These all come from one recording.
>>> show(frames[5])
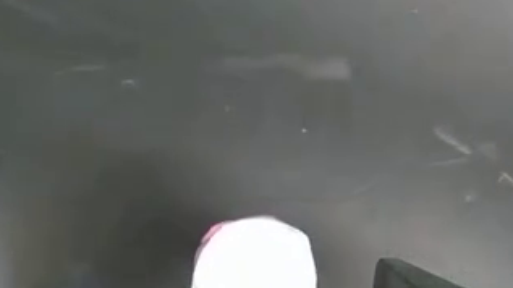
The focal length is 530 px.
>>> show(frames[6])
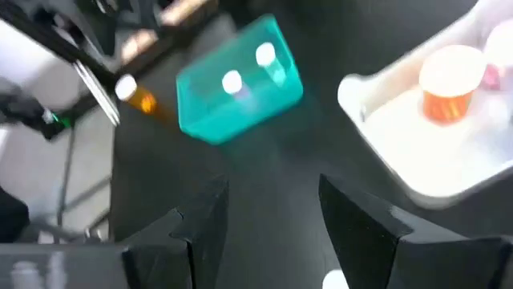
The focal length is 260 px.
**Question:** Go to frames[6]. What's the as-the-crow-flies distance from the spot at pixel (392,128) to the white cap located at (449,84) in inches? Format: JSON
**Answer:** {"value_in": 2.9}

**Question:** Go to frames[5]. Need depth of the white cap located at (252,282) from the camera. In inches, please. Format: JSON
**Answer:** {"value_in": 4.1}

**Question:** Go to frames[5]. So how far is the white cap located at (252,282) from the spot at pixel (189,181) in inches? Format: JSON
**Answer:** {"value_in": 2.9}

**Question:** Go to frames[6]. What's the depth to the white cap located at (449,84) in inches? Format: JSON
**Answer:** {"value_in": 8.8}

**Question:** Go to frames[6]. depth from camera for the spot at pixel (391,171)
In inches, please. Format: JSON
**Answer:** {"value_in": 10.7}

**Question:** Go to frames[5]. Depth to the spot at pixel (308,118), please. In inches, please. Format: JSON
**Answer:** {"value_in": 7.1}

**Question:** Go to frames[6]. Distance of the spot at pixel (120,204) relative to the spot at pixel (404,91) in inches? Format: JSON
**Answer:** {"value_in": 19.2}

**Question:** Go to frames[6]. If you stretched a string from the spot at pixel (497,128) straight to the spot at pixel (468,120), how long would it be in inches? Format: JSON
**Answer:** {"value_in": 0.9}

